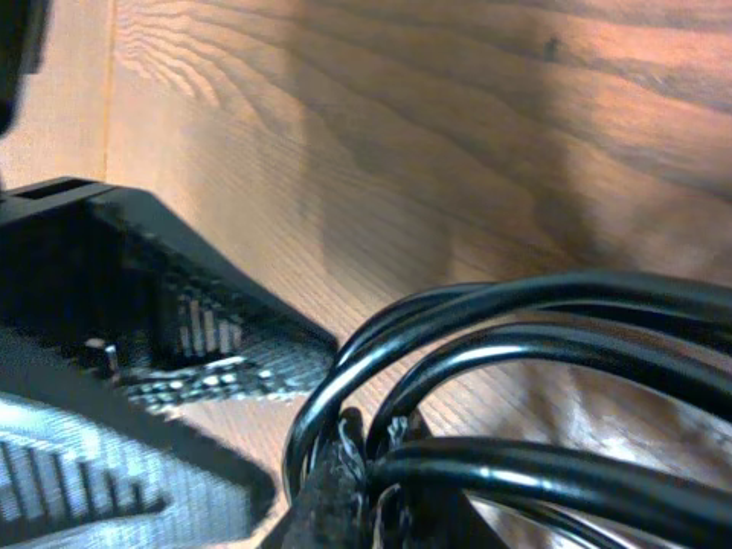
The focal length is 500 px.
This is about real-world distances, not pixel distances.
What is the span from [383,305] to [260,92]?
0.469 feet

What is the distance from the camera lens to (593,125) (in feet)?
0.33

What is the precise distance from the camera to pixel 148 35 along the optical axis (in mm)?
469

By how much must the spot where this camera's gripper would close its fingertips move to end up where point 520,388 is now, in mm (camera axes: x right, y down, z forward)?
(36, -8, 22)

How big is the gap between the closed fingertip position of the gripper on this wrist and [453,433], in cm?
4.8

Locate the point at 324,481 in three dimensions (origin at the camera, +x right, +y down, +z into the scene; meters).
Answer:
(-0.006, 0.028, 0.066)

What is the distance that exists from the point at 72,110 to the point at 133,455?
75.1 cm

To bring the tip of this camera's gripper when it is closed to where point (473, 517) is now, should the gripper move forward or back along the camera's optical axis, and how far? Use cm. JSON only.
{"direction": "back", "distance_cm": 3.6}

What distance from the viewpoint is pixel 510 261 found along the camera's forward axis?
0.390 feet

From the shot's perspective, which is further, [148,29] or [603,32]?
[148,29]

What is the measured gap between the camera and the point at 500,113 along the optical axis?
0.396 ft

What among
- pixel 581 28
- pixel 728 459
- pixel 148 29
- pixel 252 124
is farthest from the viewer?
pixel 148 29

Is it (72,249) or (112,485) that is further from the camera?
(72,249)

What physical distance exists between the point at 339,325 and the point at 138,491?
101 mm

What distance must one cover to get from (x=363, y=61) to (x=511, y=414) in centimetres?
12.4

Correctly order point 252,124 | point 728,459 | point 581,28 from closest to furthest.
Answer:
point 728,459 < point 581,28 < point 252,124

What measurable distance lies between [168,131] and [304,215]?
0.26 m

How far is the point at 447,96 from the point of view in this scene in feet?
0.45

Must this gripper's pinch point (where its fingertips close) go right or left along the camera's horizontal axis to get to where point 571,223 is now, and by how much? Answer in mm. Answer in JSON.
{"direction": "right", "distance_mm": 44}

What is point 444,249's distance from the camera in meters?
0.14

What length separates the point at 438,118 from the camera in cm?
13.9

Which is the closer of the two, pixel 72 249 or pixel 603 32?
pixel 603 32

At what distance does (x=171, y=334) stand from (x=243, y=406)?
0.490 feet

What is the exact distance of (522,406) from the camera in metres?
0.12

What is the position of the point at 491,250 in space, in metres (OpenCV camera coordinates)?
(0.031, -0.006, 0.123)

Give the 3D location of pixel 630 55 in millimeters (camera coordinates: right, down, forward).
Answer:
(51, -42, 94)

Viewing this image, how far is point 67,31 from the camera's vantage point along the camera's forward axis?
0.66 meters
